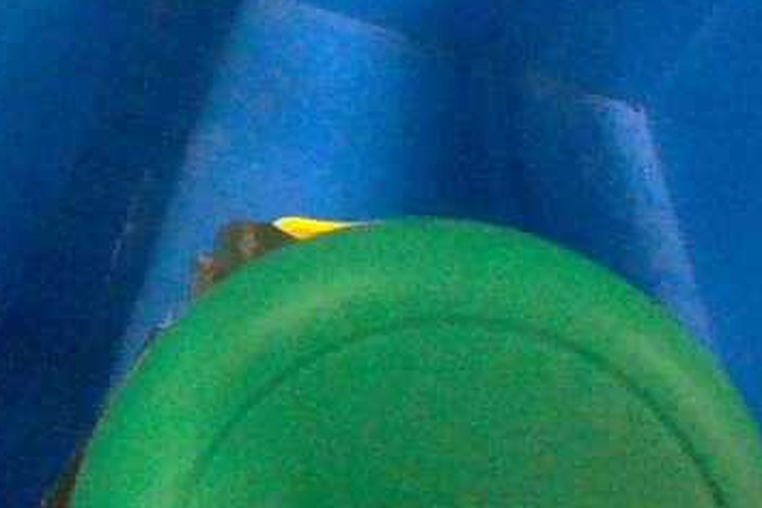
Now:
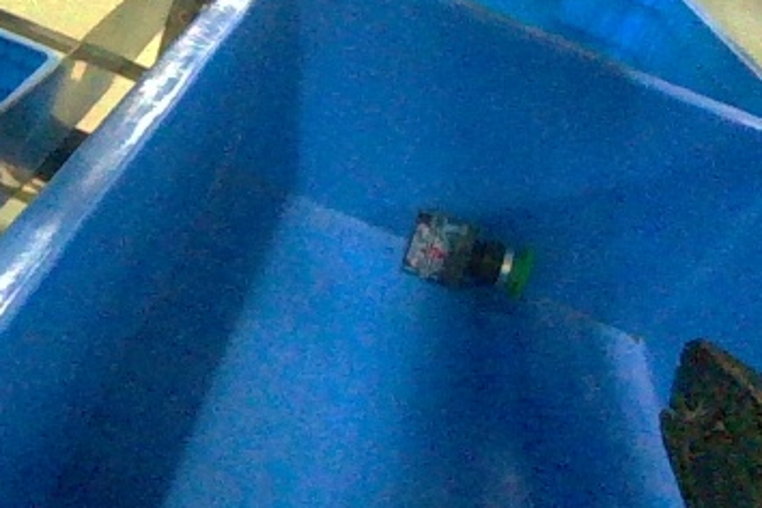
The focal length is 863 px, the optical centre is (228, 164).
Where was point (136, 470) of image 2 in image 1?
[89, 308]
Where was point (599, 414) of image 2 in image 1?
[600, 191]
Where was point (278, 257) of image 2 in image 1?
[236, 58]
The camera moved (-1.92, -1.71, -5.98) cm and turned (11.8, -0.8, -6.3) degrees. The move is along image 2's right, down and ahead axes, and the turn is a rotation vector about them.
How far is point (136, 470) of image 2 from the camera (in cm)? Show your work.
Same point in image 1: (89, 308)
Lens distortion: small
Without the rotation = (89, 308) rotated by (-11.8, 0.8, 6.3) degrees = (68, 482)
Shift in x = 68 - 136 = -68 px
Pixels from centre = 68 - 228 = -160 px
Depth = (focal length × move right - pixels from centre × move ahead) / shift = (863 × (-1.92) - (-160) × (-5.98)) / (-68) = (-1656.96 - 956.8) / (-68) = -2613.76 / (-68) = 38.4 cm
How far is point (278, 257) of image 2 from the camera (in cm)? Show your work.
Same point in image 1: (236, 58)
Lens distortion: small
Without the rotation = (236, 58) rotated by (-11.8, 0.8, 6.3) degrees = (250, 238)
Shift in x = 250 - 278 = -28 px
Pixels from centre = 250 - 228 = 22 px
Depth = (focal length × move right - pixels from centre × move ahead) / shift = (863 × (-1.92) - 22 × (-5.98)) / (-28) = (-1656.96 - (-131.56)) / (-28) = -1525.4 / (-28) = 54.5 cm
